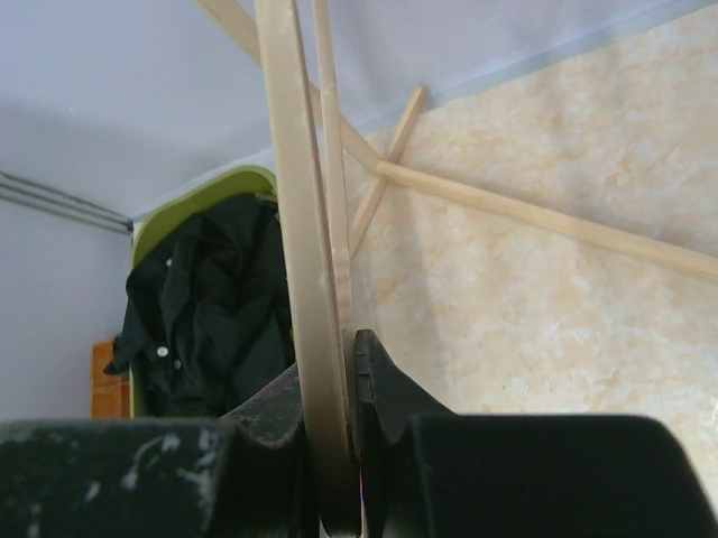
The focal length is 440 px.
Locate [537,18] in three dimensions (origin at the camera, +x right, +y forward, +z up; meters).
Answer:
(0.223, 0.541, 0.317)

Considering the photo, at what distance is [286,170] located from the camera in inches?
2.85

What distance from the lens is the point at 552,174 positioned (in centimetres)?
53.9

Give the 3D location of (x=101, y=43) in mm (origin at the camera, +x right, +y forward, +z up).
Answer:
(-313, 528, 279)

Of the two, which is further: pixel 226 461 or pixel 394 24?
pixel 394 24

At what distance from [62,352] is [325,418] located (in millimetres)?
921

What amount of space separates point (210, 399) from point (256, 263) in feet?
0.577

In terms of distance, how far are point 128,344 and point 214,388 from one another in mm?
136

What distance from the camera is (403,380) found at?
94 mm

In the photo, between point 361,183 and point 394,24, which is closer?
point 394,24

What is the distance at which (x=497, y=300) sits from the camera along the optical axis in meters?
0.541

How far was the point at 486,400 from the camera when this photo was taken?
20.60 inches

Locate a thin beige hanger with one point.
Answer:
[294, 224]

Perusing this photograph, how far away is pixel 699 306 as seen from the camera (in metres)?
0.443

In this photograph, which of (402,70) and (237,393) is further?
(402,70)

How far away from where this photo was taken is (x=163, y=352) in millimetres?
540

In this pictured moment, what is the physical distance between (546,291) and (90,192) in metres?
0.852

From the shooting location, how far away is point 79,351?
834mm
